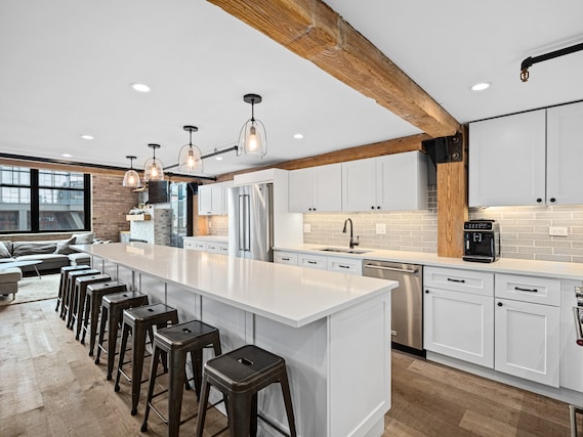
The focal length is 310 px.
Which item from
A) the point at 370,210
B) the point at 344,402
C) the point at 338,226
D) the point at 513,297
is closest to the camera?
the point at 344,402

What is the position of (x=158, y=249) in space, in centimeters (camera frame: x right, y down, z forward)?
(-171, 40, 401)

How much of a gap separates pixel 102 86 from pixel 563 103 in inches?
136

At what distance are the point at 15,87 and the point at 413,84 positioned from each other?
9.06 feet

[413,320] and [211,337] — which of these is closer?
[211,337]

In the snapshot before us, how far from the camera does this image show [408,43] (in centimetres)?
160

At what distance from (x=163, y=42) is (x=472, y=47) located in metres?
1.64

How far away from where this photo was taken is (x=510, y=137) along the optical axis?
2.64 meters

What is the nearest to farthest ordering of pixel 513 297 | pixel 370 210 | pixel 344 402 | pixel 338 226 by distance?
pixel 344 402, pixel 513 297, pixel 370 210, pixel 338 226

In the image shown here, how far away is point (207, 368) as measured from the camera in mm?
1478

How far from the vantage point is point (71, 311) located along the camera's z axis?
3.65 meters

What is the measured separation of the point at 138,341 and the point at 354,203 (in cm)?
268

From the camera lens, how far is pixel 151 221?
309 inches

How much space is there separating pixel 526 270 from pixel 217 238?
16.4 ft

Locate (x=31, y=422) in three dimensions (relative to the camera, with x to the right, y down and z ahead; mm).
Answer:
(-1658, 1301, 2000)

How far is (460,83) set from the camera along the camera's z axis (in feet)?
6.78

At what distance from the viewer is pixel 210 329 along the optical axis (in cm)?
192

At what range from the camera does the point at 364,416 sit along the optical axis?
173 cm

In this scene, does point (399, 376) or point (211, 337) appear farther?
point (399, 376)

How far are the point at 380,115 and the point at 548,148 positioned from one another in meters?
1.37

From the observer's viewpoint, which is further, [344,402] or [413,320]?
[413,320]

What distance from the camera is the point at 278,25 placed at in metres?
1.21

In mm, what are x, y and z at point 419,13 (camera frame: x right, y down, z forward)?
(576, -920, 1371)
